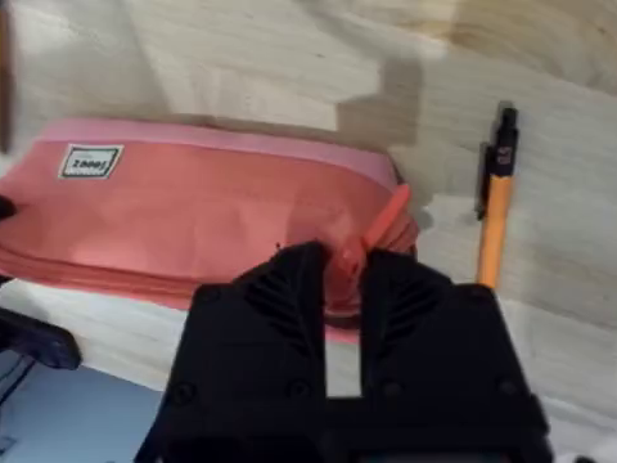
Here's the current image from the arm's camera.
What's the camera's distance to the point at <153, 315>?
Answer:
The camera is 42.2 cm from the point at <153, 315>.
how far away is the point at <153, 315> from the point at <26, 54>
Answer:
Around 23.2 cm.
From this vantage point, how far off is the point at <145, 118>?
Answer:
Close to 27.1 cm.
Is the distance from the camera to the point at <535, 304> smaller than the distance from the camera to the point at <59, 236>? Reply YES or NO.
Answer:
NO
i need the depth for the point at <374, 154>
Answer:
Around 23.0 cm.
